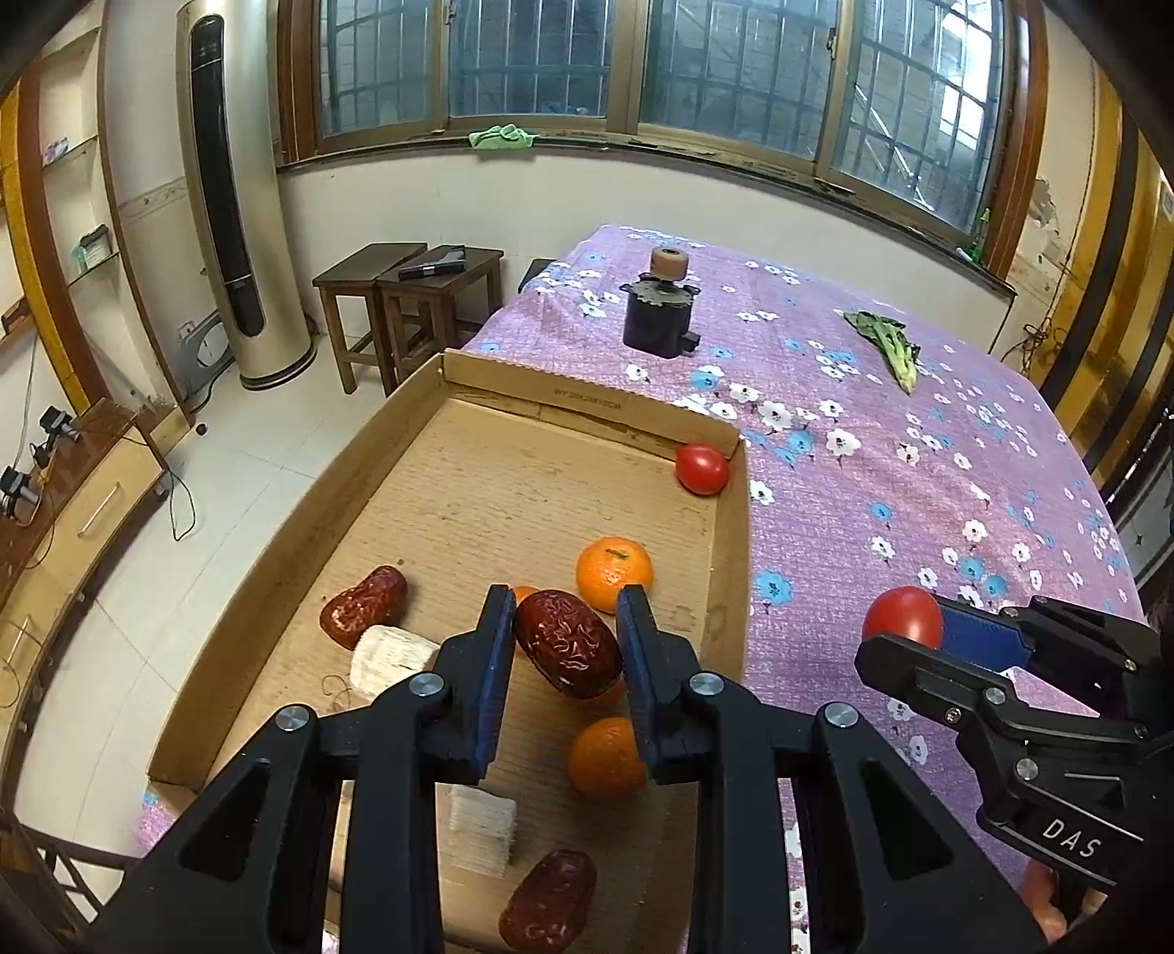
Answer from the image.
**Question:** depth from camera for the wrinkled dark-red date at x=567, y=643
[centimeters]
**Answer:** The depth is 11cm.

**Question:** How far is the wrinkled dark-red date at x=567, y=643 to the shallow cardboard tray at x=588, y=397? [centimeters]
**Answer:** Somewhere around 20cm.

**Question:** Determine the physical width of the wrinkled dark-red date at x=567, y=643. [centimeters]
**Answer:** I'd put it at 2cm.

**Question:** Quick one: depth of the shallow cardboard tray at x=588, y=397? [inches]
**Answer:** Approximately 11in.

